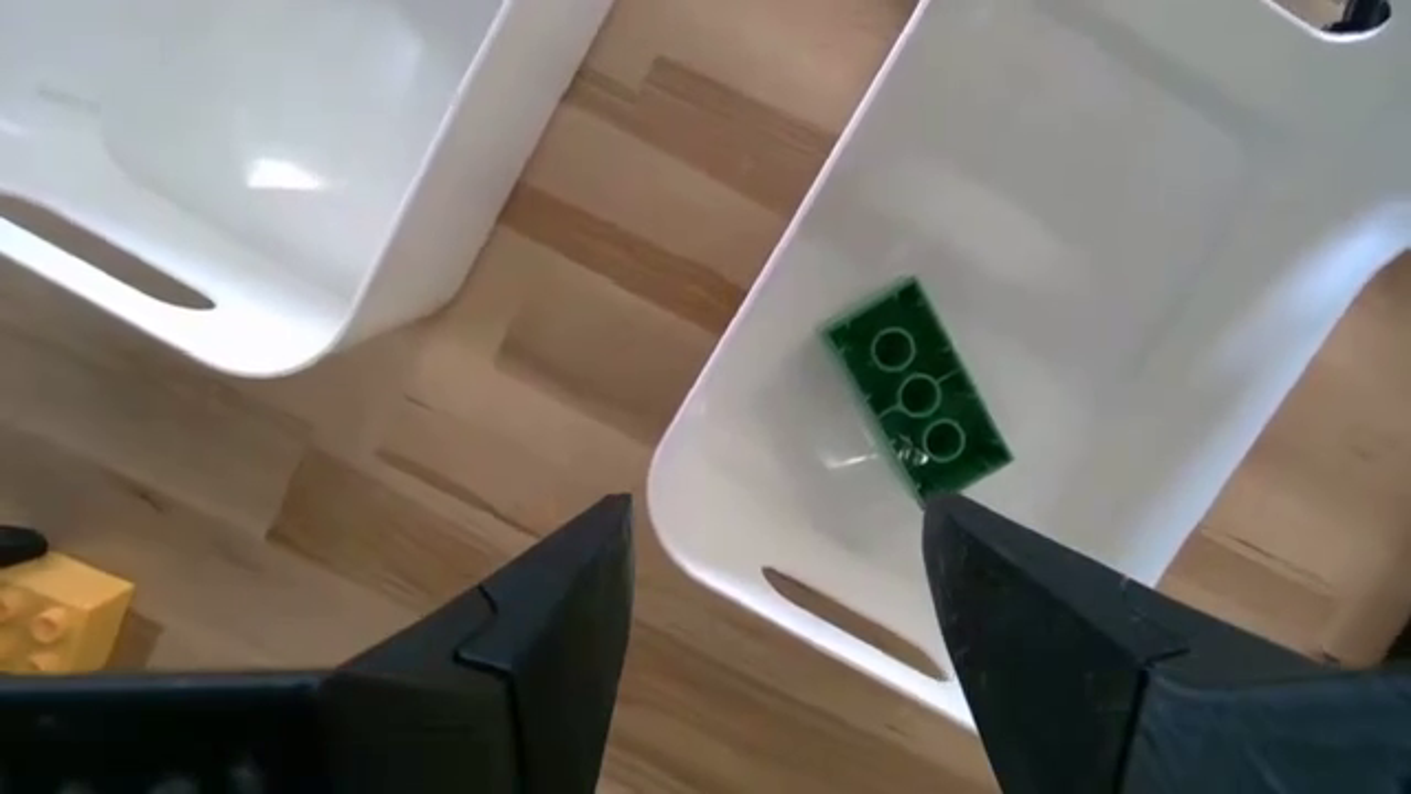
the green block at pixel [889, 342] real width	0.031 meters
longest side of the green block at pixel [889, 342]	0.066 meters
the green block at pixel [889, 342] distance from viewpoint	0.223 meters
